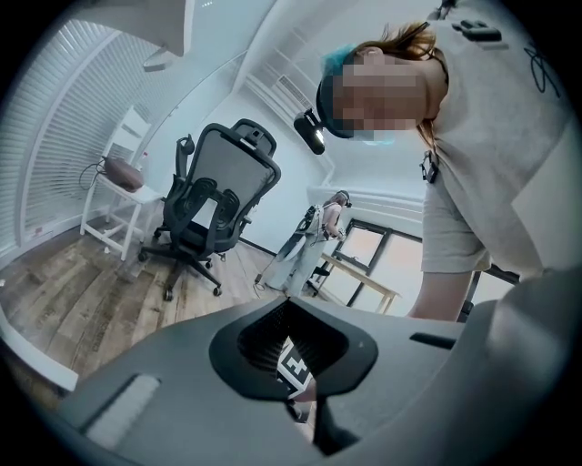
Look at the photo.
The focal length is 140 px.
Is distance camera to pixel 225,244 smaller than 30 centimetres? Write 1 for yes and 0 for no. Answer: 0
